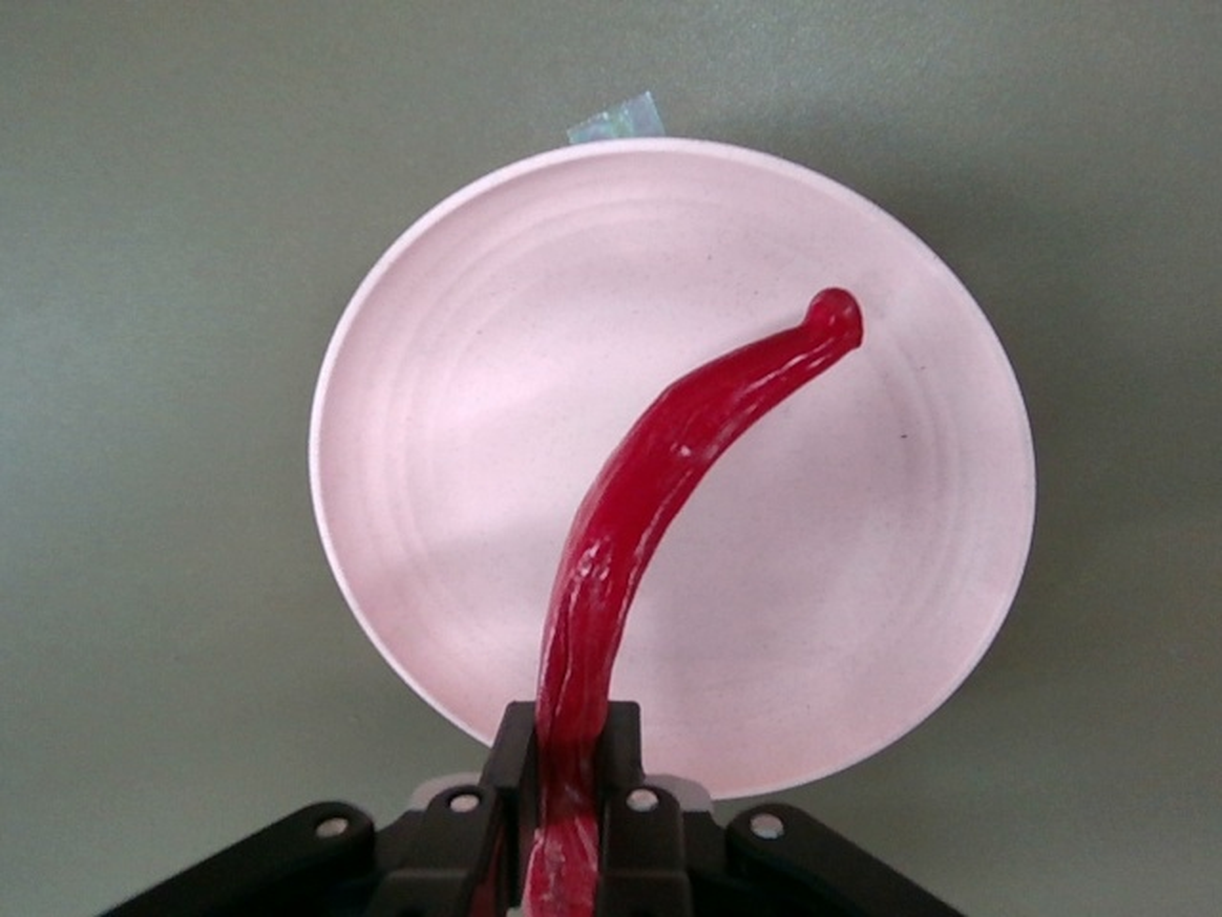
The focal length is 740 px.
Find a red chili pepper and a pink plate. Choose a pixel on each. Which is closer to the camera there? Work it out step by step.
Red chili pepper: at (694, 421), depth ≈ 15.2 cm
Pink plate: at (829, 583), depth ≈ 23.0 cm
Compare the depths: 15.2 < 23.0
Answer: red chili pepper
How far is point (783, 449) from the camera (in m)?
0.217
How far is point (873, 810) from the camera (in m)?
0.269
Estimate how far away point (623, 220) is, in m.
0.198
